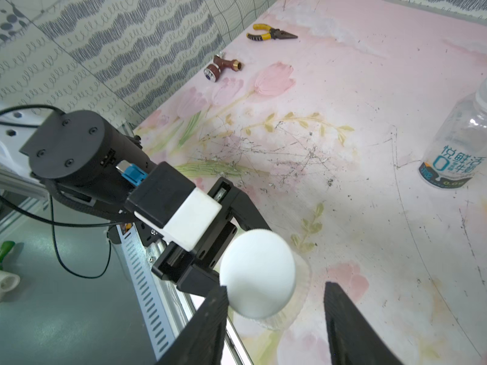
1. what move, relative to the hand itself, reaches the white cap
Report lengths in cm.
0.8 cm to the left, 1.0 cm up, 0.3 cm forward.
2. Distance, please: fingertips to the shorter bottle.
(a) 26.4 cm
(b) 12.6 cm
(c) 6.0 cm
(d) 55.3 cm
a
